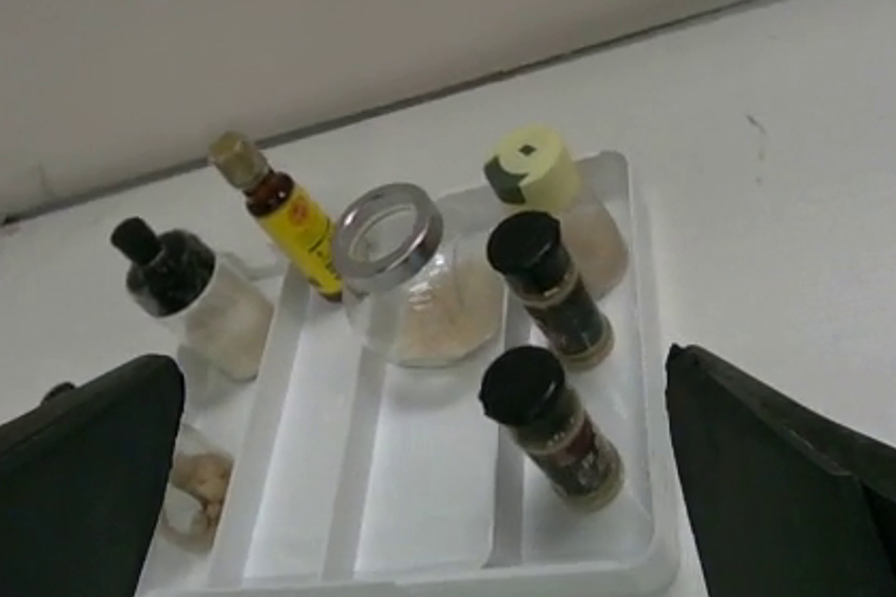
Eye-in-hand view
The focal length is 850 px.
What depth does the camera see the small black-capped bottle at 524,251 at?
Approx. 429 mm

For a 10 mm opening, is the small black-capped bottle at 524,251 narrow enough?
Nope

